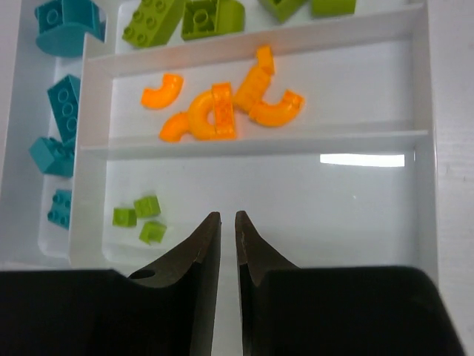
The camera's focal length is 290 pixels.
Annotating this image, I draw a line starting at the curved orange brick near [176, 126] and ending at the gripper. Does it head left or right?
right
After flipping this image so top swaps with bottom, is the orange lego near [160, 98] on the right or left?
left
